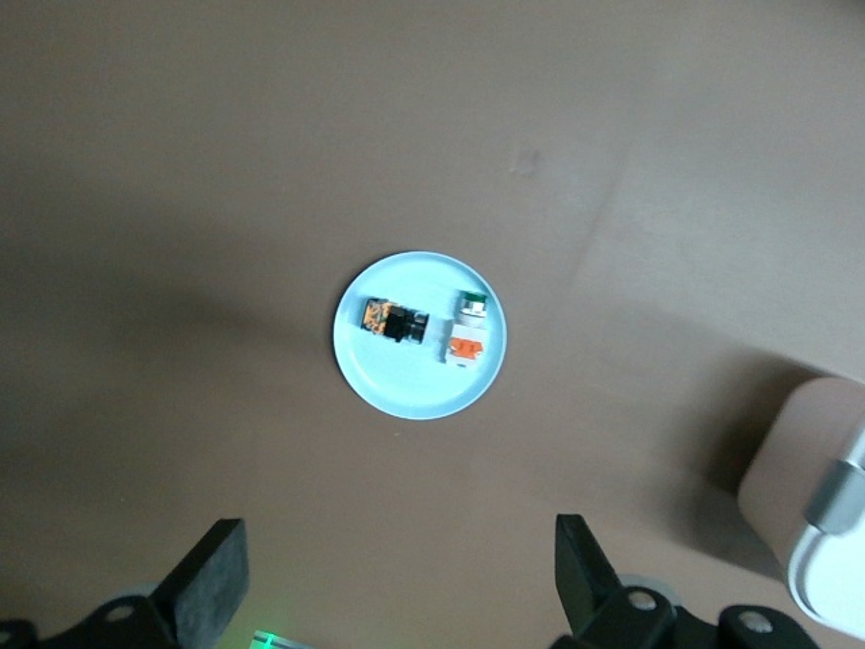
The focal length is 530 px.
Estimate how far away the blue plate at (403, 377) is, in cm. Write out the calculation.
True size: about 18.6 cm
Edge pixels: (334, 335), (506, 335)
Size in pixels = 506 - 334 = 172 px
Distance = focal length * true size / size in pixels = 530 * 18.6 / 172 = 57.3 cm
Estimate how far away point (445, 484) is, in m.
0.618
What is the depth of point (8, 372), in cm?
58.6
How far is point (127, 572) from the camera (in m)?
0.641
